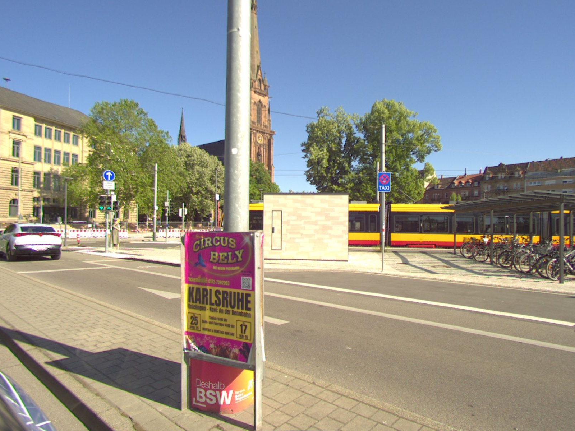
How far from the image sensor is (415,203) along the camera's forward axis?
27.2 meters

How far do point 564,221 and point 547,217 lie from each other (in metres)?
18.3

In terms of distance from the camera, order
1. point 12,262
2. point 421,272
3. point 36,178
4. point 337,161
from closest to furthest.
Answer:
point 421,272, point 12,262, point 337,161, point 36,178

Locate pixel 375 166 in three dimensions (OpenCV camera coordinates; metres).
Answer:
(12.56, -6.84, 50.56)

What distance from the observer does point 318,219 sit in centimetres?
1526

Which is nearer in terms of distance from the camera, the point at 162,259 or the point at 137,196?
the point at 162,259

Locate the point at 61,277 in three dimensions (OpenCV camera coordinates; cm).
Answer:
(-656, 174, 1068)

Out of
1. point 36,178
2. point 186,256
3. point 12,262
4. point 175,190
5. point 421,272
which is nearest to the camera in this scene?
point 421,272

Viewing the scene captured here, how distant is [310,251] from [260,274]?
4.04m

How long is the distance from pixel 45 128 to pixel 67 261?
60257mm

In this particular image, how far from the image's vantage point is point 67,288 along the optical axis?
8.56m

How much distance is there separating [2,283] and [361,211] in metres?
21.6

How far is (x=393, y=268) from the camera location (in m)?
13.2

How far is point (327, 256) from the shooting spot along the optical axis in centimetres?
1516

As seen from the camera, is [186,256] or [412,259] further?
[186,256]

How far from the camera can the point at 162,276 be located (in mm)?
11151

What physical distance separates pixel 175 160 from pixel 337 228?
163 ft

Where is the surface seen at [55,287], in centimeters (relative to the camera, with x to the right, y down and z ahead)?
(-510, 155, 808)

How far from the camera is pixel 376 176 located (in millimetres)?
56990

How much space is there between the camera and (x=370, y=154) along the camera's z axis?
51.7 meters

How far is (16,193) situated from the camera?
59.2 m

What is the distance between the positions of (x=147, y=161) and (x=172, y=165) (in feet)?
13.9
